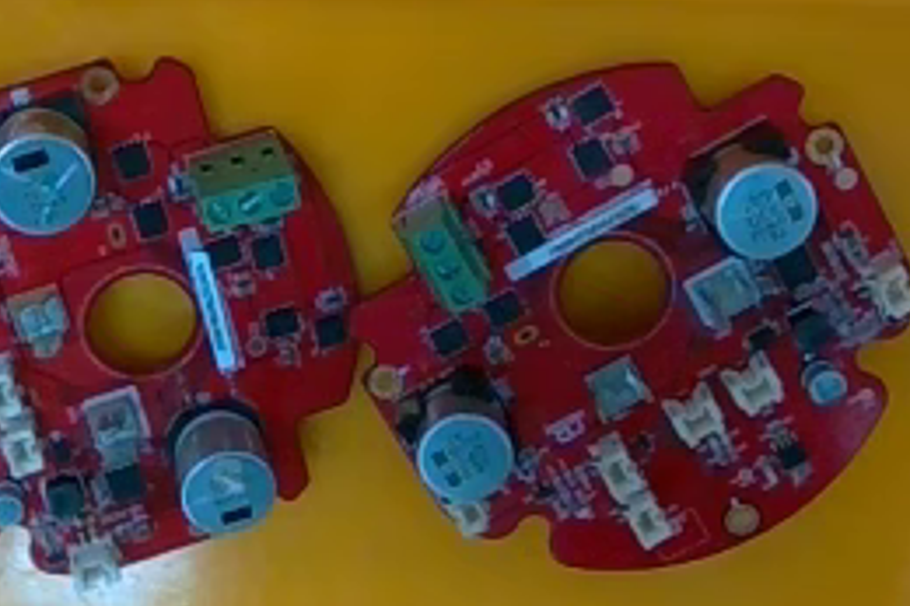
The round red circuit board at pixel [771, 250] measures 9 cm across.
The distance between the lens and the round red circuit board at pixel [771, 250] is 22 cm.
